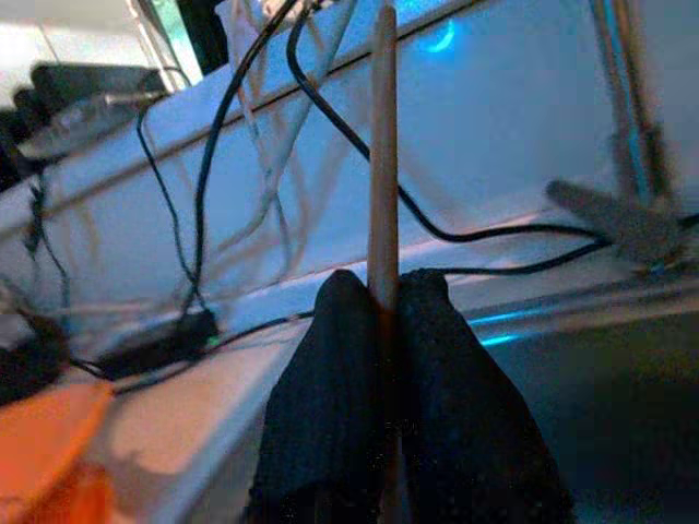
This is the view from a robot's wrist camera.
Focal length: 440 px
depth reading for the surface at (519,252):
0.34 metres.
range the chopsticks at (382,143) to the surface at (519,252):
0.28 metres.
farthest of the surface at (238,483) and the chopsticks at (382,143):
The surface at (238,483).
